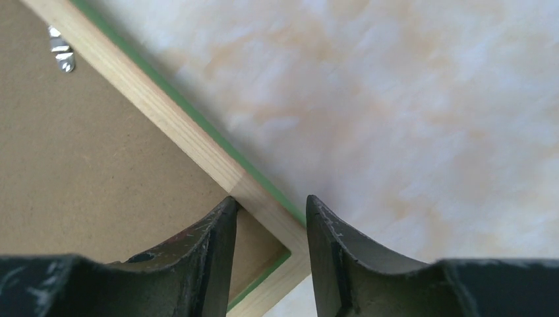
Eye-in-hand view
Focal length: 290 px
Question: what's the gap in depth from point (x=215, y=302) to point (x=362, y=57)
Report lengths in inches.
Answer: about 2.4 inches

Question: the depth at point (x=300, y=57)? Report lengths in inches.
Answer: about 5.8 inches

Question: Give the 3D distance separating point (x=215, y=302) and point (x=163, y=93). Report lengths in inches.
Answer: about 3.9 inches

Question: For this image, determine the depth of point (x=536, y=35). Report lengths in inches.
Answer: about 5.7 inches

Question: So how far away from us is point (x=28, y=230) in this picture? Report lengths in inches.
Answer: about 6.4 inches

